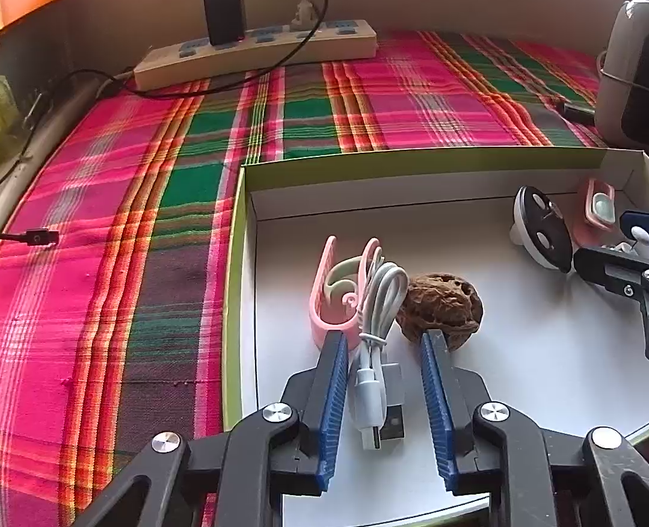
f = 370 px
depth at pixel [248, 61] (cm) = 32.5
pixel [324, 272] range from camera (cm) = 14.4
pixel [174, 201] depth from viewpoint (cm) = 20.7
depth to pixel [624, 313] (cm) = 13.6
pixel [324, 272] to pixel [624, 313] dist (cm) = 14.7
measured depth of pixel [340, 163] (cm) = 16.5
